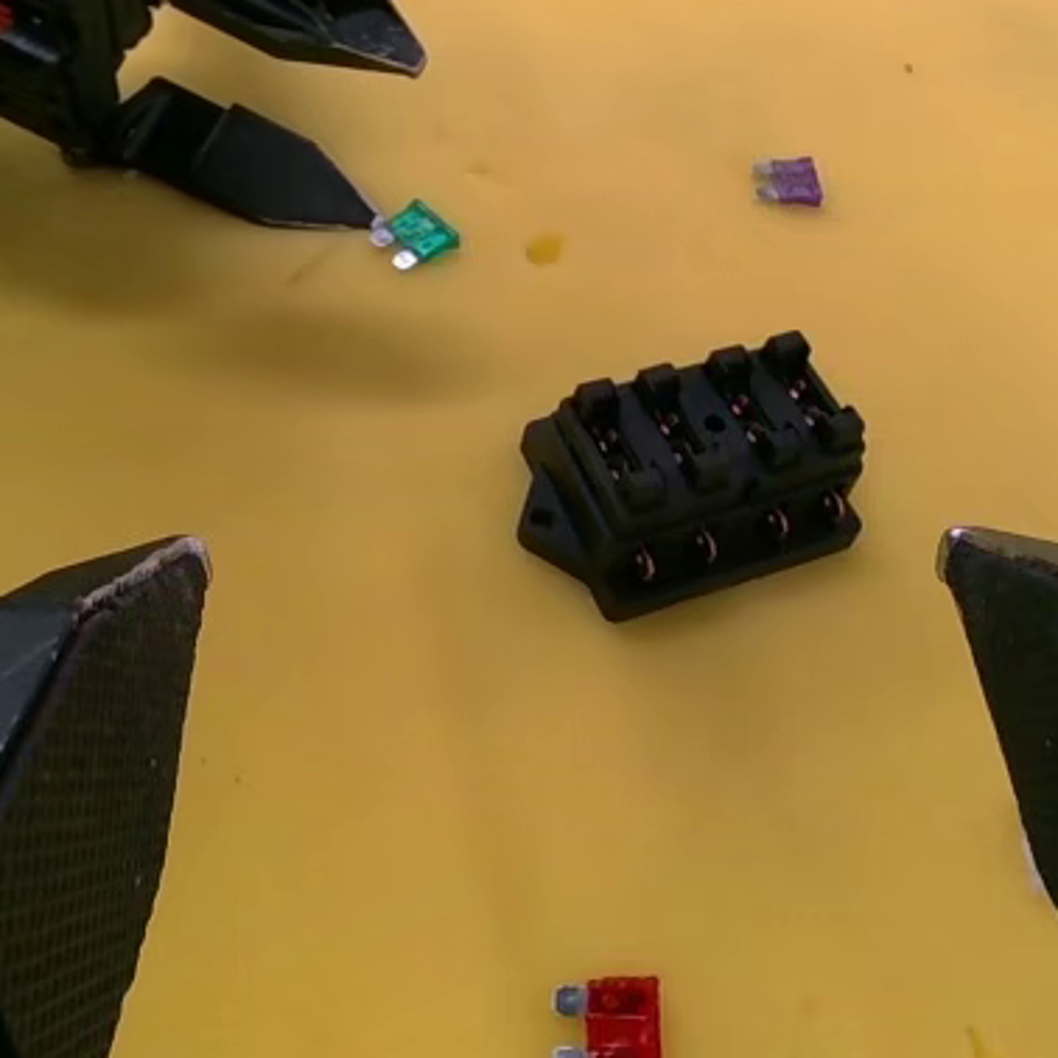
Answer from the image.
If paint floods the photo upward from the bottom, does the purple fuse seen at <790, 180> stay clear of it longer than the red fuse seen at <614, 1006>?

yes

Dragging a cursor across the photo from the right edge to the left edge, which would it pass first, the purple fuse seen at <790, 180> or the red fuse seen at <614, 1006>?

the purple fuse

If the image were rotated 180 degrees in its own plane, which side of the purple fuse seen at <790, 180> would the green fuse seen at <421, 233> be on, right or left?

right

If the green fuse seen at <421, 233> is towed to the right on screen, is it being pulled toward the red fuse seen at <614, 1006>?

yes

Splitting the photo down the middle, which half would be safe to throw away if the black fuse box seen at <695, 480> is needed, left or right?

left

